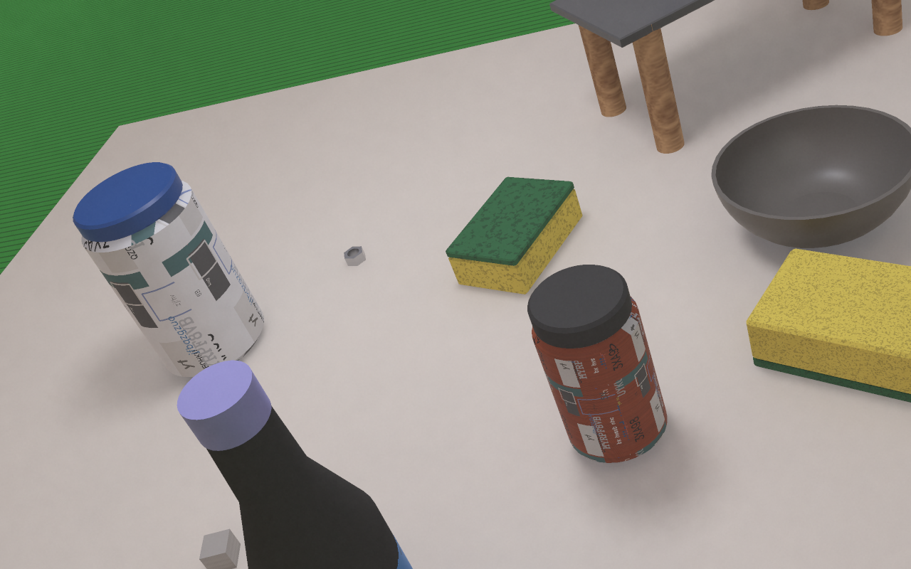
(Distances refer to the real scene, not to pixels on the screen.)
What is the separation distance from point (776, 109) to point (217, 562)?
55.5 centimetres

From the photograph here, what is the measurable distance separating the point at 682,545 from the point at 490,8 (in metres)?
2.903

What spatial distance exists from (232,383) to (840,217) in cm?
41.0

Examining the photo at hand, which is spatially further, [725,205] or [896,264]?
[725,205]

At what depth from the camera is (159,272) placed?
70.7 centimetres

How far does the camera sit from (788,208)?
70.0 cm

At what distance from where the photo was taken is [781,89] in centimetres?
82.9

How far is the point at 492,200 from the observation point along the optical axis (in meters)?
0.772

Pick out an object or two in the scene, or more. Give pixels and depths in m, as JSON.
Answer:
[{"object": "bowl", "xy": [815, 174], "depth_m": 0.711}, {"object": "jar", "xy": [598, 363], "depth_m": 0.522}]

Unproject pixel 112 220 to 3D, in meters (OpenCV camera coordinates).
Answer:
(-0.238, -0.044, 0.684)

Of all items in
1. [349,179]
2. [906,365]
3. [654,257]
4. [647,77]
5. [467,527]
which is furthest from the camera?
[349,179]

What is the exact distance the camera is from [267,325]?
80.0 centimetres

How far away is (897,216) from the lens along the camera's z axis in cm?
66.4

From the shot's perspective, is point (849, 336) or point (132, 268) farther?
point (132, 268)

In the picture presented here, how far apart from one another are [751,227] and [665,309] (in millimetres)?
77

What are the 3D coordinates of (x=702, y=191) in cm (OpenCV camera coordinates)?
(18.9, -7.1, 75.4)

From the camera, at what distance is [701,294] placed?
2.185ft

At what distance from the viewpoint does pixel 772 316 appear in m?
0.576
